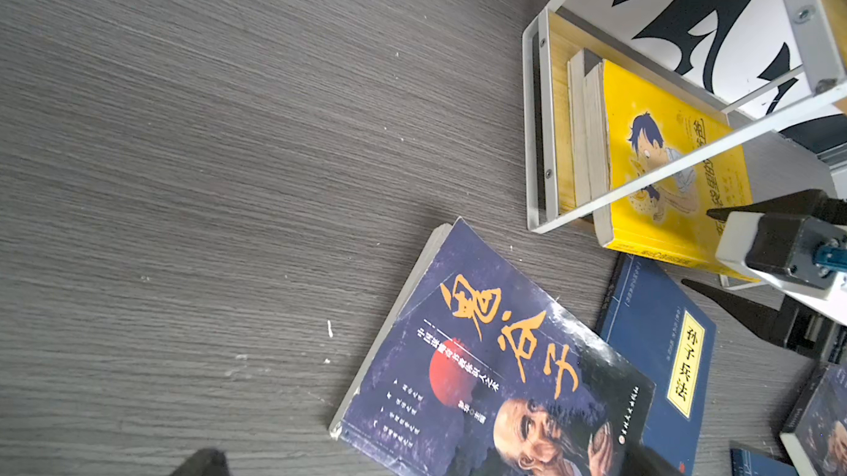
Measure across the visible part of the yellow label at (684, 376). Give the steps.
Real size ~ 8.8 cm
Opposite edges: (678, 409), (695, 319)
Size in pixels = sqrt((695 - 678)**2 + (409 - 319)**2) = 92 px
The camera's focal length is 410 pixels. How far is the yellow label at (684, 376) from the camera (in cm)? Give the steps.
Depth = focal length * real size / size in pixels = 410 * 8.8 / 92 = 39.2 cm
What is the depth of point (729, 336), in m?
0.450
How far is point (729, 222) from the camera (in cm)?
25.3
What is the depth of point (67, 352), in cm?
19.6
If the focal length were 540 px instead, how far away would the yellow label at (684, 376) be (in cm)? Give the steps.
Depth = focal length * real size / size in pixels = 540 * 8.8 / 92 = 51.7 cm
